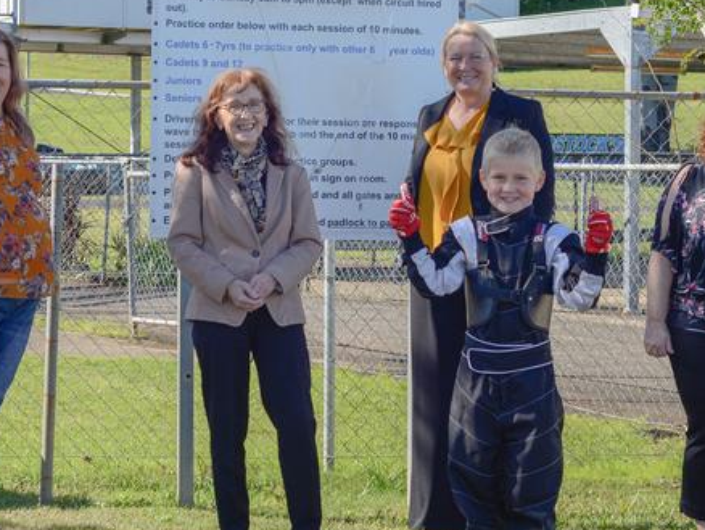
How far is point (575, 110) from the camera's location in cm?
4720

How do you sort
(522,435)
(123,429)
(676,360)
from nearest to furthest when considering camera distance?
(522,435) → (676,360) → (123,429)

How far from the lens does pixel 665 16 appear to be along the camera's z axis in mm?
14266

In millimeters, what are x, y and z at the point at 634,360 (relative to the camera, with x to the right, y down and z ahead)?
(2291, 770, 13630)

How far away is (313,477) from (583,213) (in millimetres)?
10589

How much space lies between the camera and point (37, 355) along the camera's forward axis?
13252 mm

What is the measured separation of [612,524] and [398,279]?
8.20 meters

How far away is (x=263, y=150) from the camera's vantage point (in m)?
6.45

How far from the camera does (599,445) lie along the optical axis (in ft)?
31.4

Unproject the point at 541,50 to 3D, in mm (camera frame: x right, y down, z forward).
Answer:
(2900, -3282, 25854)

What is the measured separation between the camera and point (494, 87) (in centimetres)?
669

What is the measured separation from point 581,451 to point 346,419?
1.74 meters

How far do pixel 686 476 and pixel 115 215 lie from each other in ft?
50.4

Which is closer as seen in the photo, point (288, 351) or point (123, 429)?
point (288, 351)

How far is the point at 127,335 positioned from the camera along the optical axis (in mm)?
14560

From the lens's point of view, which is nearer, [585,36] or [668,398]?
[668,398]

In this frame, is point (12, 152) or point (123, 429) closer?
point (12, 152)

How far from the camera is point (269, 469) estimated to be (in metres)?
8.63

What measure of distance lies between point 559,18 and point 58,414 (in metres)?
12.0

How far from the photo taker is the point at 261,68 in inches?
283

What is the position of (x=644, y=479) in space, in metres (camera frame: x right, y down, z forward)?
(1.48, 1.08, 8.50)

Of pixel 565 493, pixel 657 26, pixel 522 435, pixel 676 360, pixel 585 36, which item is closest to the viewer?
pixel 522 435

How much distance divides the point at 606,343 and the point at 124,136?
2423cm
